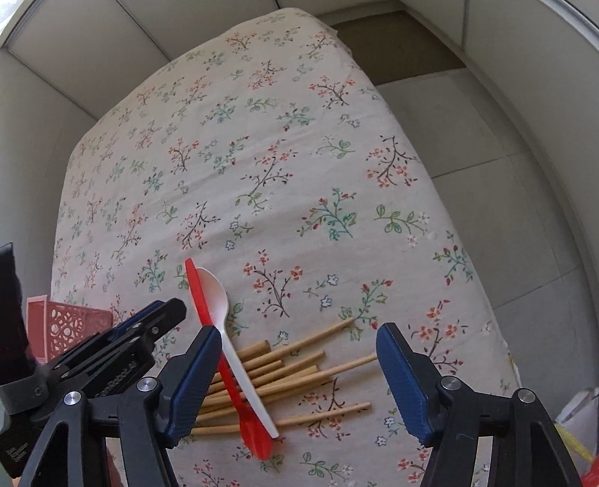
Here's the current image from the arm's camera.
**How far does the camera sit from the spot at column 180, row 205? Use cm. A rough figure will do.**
29 cm

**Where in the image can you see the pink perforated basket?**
column 67, row 326

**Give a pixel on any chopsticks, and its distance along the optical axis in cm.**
column 300, row 375, 20 cm

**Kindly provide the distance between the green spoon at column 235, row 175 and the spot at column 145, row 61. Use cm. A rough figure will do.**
I can't see the green spoon here.

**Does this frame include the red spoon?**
yes

